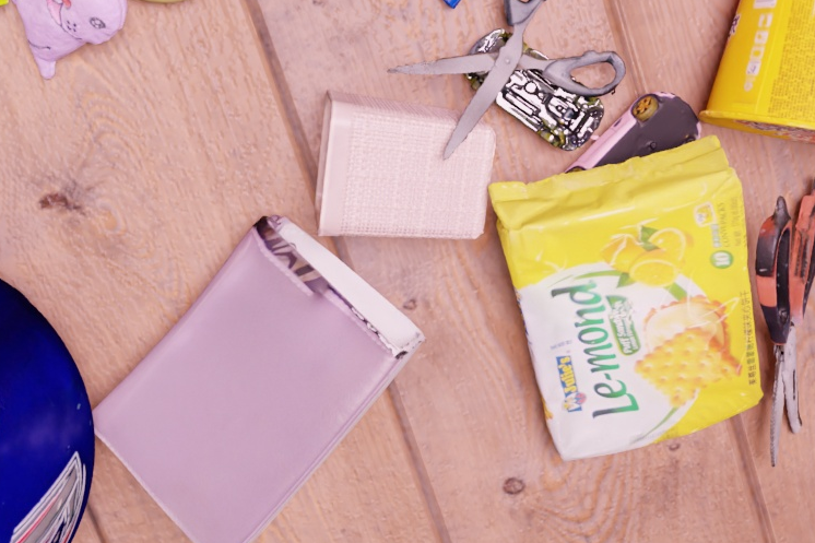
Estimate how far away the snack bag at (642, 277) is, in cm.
70.4
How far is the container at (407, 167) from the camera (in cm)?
68.6
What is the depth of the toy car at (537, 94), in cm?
70.9
